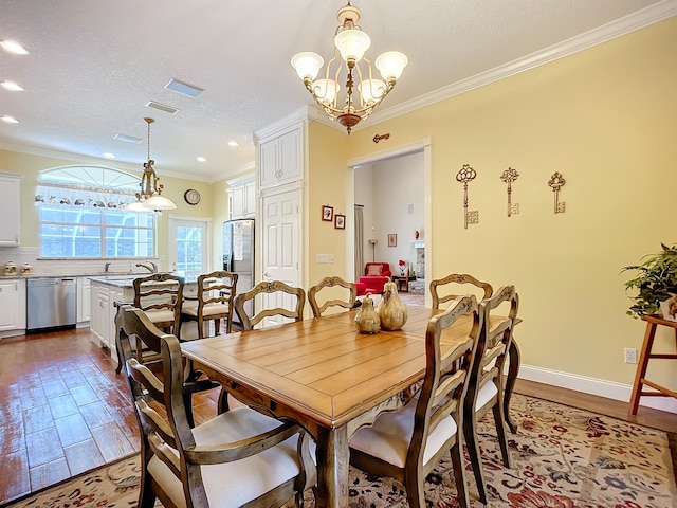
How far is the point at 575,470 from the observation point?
5.81 ft

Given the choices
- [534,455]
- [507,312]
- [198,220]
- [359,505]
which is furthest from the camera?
[198,220]

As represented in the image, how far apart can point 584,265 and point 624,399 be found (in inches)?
42.2

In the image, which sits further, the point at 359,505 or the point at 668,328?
the point at 668,328

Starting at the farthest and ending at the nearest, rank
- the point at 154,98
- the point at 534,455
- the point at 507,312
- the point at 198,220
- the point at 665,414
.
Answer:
the point at 198,220, the point at 154,98, the point at 507,312, the point at 665,414, the point at 534,455

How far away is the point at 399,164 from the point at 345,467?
36.1ft

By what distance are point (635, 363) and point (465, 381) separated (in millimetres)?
2155

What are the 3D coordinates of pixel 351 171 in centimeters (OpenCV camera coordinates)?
(19, -116, 468)

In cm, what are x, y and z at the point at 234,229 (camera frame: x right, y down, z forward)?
(-182, -43, 578)

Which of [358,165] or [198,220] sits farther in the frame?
[198,220]

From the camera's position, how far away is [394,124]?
4.09 metres

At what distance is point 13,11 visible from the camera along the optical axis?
2371mm

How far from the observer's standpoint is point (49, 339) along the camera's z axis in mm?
4723

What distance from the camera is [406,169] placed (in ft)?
36.1

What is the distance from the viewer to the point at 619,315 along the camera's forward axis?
8.58 feet

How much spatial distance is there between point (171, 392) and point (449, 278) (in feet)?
7.49

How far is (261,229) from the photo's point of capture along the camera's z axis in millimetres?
4762

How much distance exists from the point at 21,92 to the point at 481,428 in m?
5.44

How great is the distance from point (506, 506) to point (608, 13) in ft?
11.0

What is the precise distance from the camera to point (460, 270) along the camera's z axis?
11.5 ft

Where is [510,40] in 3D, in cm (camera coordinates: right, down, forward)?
(144, -179, 278)

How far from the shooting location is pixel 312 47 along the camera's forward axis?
2822 millimetres
